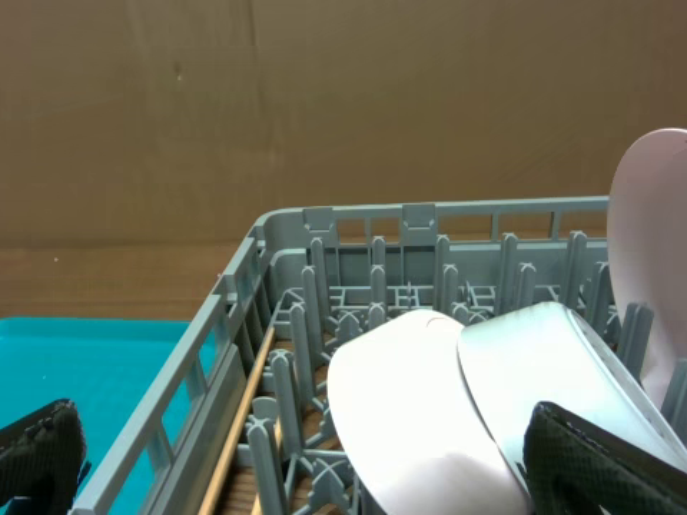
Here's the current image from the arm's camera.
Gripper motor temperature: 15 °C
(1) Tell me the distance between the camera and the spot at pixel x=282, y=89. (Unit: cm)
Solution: ~54.9 cm
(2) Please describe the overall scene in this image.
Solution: A grey plastic rack with upright prongs stands on a brown wood-toned surface in front of a plain brown backdrop. White and pink dishware rests in the rack, and a thin wooden stick lies along its left side. A turquoise object is visible to the left, and dark ridged gripper fingers enter from the lower corners.
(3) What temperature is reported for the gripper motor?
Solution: The reported gripper motor temperature is 15 °C.
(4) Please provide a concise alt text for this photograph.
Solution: A grey plastic dish rack holds pale dishware beside a turquoise surface, with gripper fingers visible at the lower edges.
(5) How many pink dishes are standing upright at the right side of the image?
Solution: There is one pink dish standing upright at the right side.
